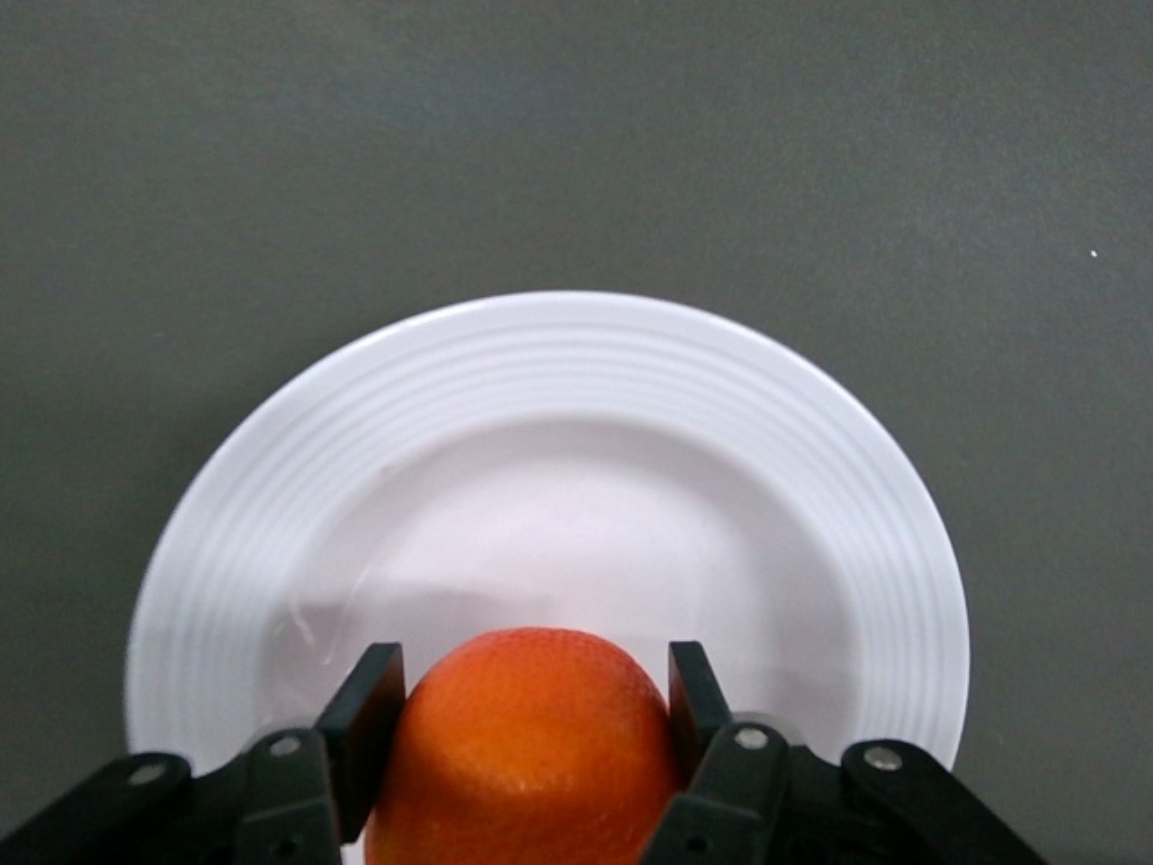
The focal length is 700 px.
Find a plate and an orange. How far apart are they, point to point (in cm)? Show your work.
Plate: pixel (541, 451), depth ≈ 19.0 cm
Orange: pixel (523, 748), depth ≈ 12.3 cm
Difference in the image plane ≈ 5.1 cm
Depth difference = 19.0 − 12.3 = 6.7 cm
Straight-line distance = √(difference in the image plane² + depth difference²) = √(5.1² + 6.7²) = 8.4 cm
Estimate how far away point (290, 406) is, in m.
0.17
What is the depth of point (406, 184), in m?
0.19
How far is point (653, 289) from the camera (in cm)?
19.9
